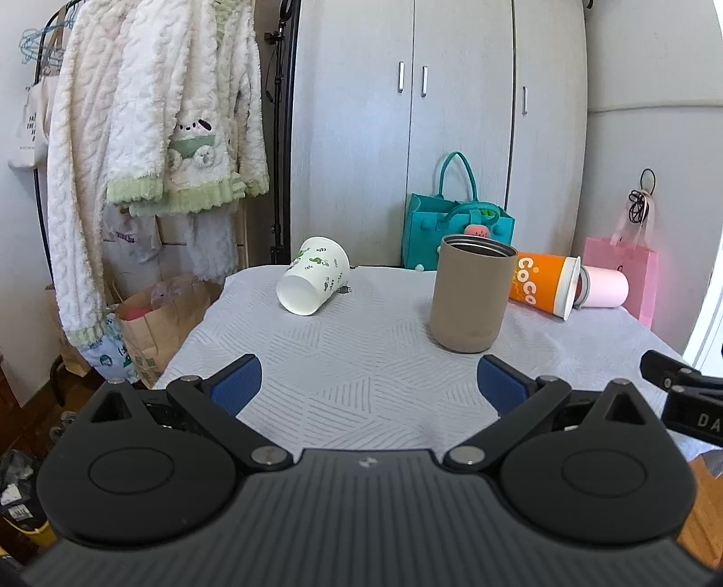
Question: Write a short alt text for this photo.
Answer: An open robot gripper in front of a table with assorted cups and a teal bag.

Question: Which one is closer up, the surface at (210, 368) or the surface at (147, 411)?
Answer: The surface at (147, 411)

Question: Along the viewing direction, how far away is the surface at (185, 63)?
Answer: About 18.9 in

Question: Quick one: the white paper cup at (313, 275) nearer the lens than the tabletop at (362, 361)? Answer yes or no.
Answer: No

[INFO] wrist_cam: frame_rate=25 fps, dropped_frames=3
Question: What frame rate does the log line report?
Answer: 25 fps

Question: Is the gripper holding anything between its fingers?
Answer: No, it's empty.

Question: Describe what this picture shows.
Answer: A black gripper with blue pads faces a cloth-covered table with several cups and a teal bag on it, with clothes hanging on the left and pale cupboards behind.

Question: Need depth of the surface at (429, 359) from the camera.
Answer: About 12.1 in

